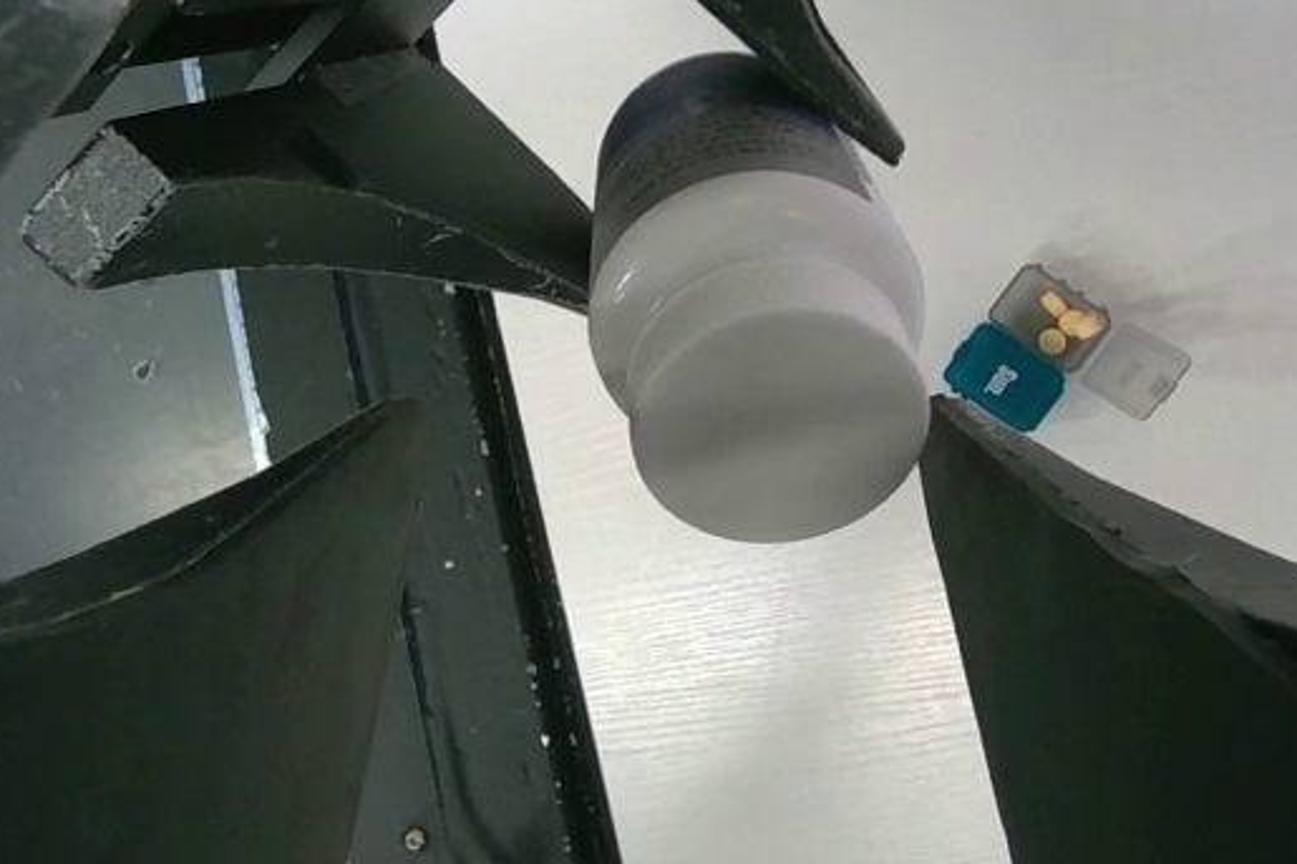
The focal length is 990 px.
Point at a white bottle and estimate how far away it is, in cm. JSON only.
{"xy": [754, 288], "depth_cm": 12.3}
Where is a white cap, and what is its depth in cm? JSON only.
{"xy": [776, 401], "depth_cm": 12.5}
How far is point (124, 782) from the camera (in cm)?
7.0
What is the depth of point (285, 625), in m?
0.097
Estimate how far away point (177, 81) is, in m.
0.512
